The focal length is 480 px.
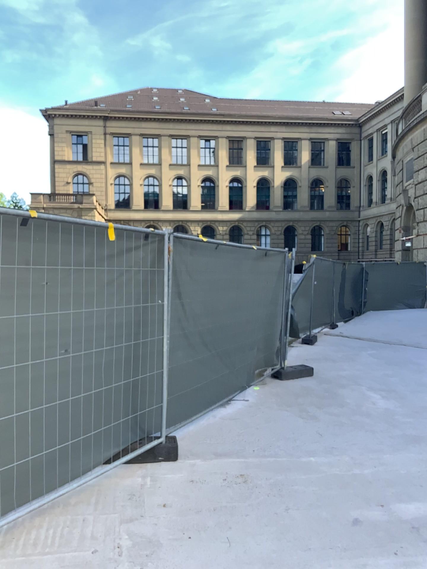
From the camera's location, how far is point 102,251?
11.9 ft

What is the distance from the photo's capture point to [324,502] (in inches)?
134

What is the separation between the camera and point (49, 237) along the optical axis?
10.3 feet

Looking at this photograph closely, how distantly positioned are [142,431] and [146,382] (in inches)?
17.1

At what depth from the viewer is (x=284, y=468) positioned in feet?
13.0

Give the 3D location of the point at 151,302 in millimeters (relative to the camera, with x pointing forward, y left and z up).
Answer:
(4387, 564, -221)

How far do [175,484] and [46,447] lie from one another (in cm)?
99

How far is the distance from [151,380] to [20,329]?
5.27 feet

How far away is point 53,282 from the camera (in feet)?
10.9

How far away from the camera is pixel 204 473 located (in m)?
3.82

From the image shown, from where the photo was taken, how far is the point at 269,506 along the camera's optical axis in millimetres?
3312

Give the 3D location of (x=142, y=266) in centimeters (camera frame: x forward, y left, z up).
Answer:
(413, 61, 10)

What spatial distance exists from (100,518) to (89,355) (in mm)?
1198

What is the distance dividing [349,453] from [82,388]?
2425 millimetres

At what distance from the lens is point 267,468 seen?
3.94m

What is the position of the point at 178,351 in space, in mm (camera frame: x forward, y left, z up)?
(4762, 346, -728)

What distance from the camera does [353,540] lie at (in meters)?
2.93
